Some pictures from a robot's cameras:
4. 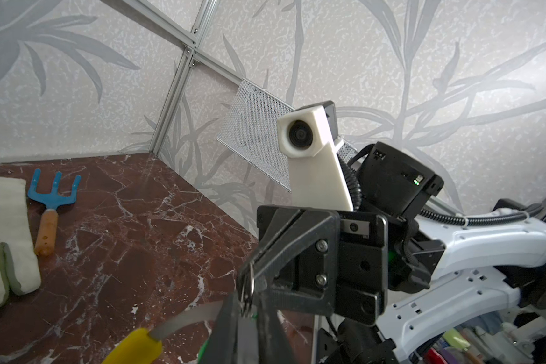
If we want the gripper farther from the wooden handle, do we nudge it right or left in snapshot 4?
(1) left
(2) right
2
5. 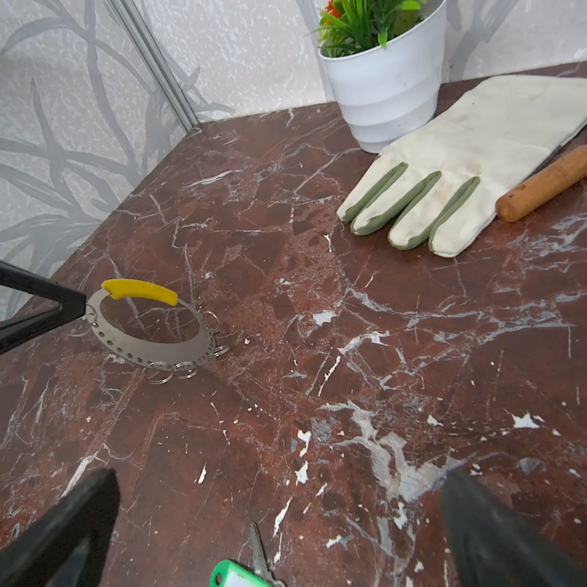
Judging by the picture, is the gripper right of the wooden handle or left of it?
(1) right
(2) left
2
